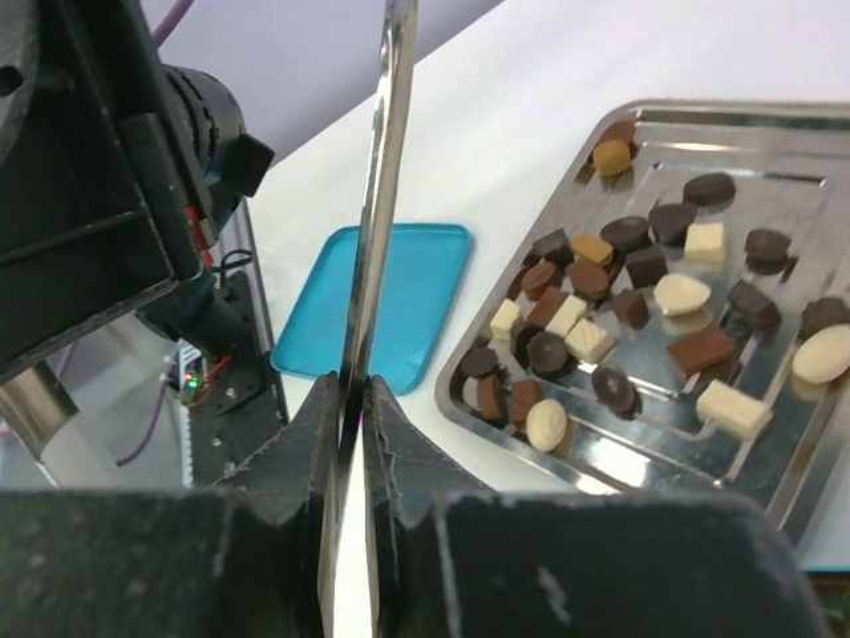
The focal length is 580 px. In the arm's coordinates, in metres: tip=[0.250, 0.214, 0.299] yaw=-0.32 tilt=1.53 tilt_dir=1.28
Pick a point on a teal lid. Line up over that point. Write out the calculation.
Teal lid: at (396, 299)
Spot straight below the gripper: (589, 593)
Offset right in the image ≈ -0.123 m
Offset up in the image ≈ 0.281 m
Image right, in the arm's axes = (cos(yaw), sin(yaw)) = (cos(-0.32), sin(-0.32)) = (0.949, -0.315)
Image up, in the arm's axes = (-sin(yaw), cos(yaw)) = (0.315, 0.949)
Move = offset right × image right + offset up × image up = -0.123 × (0.949, -0.315) + 0.281 × (0.315, 0.949) = (-0.028, 0.305) m
Target = tip + move = (0.250, 0.214) + (-0.028, 0.305) = (0.222, 0.519) m
Distance to move = √((-0.028)² + 0.305²) = 0.306 m
Lined up before the move (within 0.02 m)? 0.306 ≥ 0.02, so no
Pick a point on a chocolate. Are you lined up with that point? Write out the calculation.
Chocolate: at (701, 348)
Spot straight below the gripper: (589, 593)
Offset right in the image ≈ 0.107 m
Offset up in the image ≈ 0.137 m
Image right, in the arm's axes = (cos(yaw), sin(yaw)) = (cos(-0.32), sin(-0.32)) = (0.949, -0.315)
Image up, in the arm's axes = (-sin(yaw), cos(yaw)) = (0.315, 0.949)
Move = offset right × image right + offset up × image up = 0.107 × (0.949, -0.315) + 0.137 × (0.315, 0.949) = (0.145, 0.096) m
Target = tip + move = (0.250, 0.214) + (0.145, 0.096) = (0.395, 0.310) m
Distance to move = √(0.145² + 0.096²) = 0.174 m
Lined up (within 0.02 m)? 0.174 ≥ 0.02, so no
